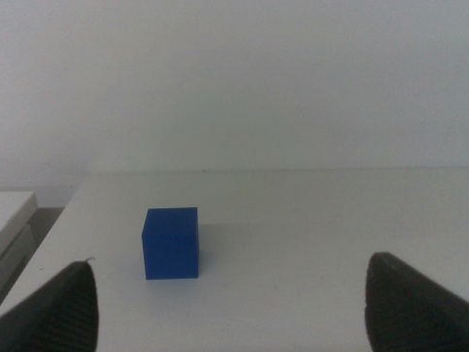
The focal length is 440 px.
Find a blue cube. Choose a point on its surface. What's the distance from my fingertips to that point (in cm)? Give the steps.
Where the fingertips would meet: pixel (231, 291), depth: about 11.9 cm
Blue cube: pixel (172, 242), depth: about 40.7 cm
Ahead = object depth - fingertip depth = 40.7 - 11.9 = 28.8 cm
Right of the fingertips: about -4.5 cm
Down from the fingertips: about 3.0 cm
Straight-line distance = sqrt(ahead^2 + right^2 + down^2) = sqrt(28.8^2 + (-4.5)^2 + 3.0^2) = 29.3 cm
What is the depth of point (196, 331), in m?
0.37
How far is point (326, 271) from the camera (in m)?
0.43
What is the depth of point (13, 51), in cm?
57.8
